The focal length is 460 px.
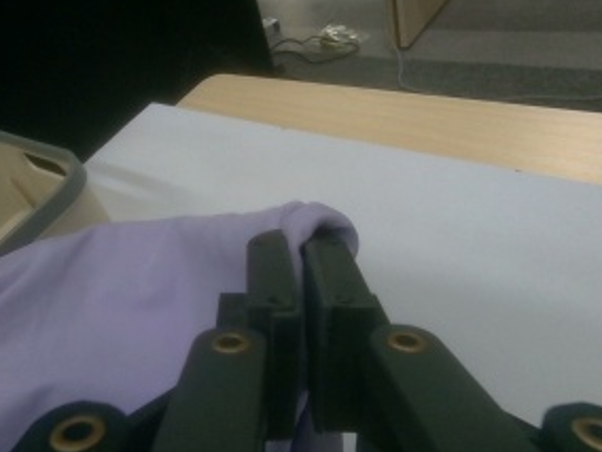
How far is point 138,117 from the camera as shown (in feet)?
1.704

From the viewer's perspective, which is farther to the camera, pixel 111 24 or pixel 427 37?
pixel 427 37

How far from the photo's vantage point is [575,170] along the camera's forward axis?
34.2 centimetres

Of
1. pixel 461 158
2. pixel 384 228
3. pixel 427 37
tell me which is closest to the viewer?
pixel 384 228

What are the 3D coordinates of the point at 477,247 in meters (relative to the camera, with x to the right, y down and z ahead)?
(0.108, 0.013, 0.296)

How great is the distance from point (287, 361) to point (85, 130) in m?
1.357

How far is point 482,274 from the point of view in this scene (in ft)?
0.926

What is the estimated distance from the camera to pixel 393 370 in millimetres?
64

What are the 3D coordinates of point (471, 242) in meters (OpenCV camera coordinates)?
(0.105, 0.011, 0.299)

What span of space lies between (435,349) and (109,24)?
1.315 metres

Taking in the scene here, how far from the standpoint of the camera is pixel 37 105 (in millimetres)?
1069

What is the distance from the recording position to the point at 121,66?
48.49 inches

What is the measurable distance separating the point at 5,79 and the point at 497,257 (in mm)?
1106

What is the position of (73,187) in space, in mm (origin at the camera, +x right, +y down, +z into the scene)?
(-157, -26, 302)

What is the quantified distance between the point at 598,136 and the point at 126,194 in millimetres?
388

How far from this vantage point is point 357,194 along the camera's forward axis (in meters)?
0.352

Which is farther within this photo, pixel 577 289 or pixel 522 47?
pixel 522 47

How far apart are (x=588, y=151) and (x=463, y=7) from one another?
68.36 inches

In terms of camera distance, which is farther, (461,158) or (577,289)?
(461,158)

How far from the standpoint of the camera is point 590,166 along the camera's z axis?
0.342 m

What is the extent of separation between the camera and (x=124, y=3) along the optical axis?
3.831ft

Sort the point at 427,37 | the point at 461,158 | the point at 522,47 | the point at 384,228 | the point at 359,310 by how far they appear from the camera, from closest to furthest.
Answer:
the point at 359,310, the point at 384,228, the point at 461,158, the point at 522,47, the point at 427,37

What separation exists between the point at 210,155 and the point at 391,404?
396 mm
